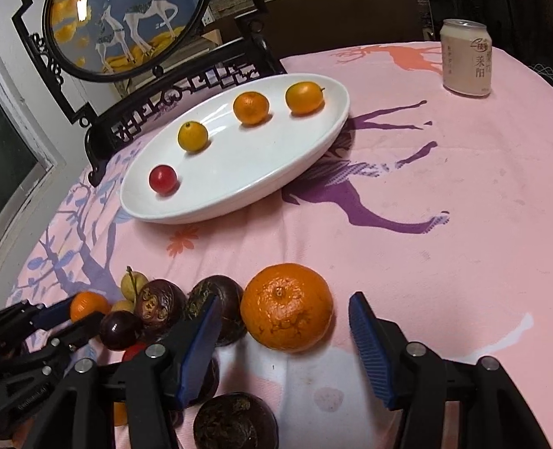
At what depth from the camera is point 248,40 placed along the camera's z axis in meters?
0.355

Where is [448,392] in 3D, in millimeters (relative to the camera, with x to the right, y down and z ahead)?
(53, 53, 58)

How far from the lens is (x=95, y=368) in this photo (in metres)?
0.063

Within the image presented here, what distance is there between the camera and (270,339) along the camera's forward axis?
0.113 meters

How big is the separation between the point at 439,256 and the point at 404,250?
22 millimetres

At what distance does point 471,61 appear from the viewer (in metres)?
0.189

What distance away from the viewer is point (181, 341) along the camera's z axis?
0.084 metres

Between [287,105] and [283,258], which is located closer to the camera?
[283,258]

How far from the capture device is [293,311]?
112 mm

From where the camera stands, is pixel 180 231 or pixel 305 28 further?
pixel 305 28

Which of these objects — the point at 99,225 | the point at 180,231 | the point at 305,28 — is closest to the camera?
the point at 180,231

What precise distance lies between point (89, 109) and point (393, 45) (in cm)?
58.1

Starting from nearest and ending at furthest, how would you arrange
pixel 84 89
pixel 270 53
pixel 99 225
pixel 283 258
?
1. pixel 283 258
2. pixel 99 225
3. pixel 270 53
4. pixel 84 89

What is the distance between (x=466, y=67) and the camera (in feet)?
0.652

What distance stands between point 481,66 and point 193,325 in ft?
1.132

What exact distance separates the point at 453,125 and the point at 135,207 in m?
0.307

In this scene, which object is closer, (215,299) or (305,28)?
(215,299)

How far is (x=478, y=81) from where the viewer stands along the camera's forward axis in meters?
0.202

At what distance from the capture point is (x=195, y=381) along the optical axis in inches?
3.01

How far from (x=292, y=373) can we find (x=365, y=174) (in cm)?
14.7

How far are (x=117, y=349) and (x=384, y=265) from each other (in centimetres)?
17.2

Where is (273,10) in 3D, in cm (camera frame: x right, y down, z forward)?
(-2.1, -85.6, 81.2)

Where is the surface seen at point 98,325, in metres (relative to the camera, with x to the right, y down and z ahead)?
(-0.135, 0.075, 0.157)
